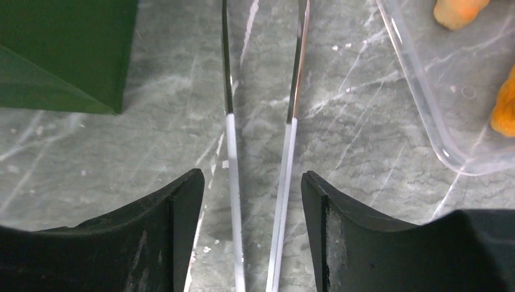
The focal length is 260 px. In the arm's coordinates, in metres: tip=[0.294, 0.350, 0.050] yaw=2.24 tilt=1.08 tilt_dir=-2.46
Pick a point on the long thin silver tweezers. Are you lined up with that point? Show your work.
Long thin silver tweezers: pixel (285, 173)
Going straight down, the gripper lands at: (256, 182)
Error right in the image ≈ 0.021 m
Error up in the image ≈ 0.006 m
Image right, in the arm's axes = (cos(yaw), sin(yaw)) = (cos(2.24), sin(2.24)) = (-0.620, 0.784)
Image up, in the arm's axes = (-sin(yaw), cos(yaw)) = (-0.784, -0.620)
Move = error right × image right + error up × image up = 0.021 × (-0.620, 0.784) + 0.006 × (-0.784, -0.620) = (-0.018, 0.013) m
New position = tip + move = (0.294, 0.350) + (-0.018, 0.013) = (0.276, 0.363) m
Length of the move = √((-0.018)² + 0.013²) = 0.022 m
Lined up (within 0.02 m)? 0.022 ≥ 0.02, so no
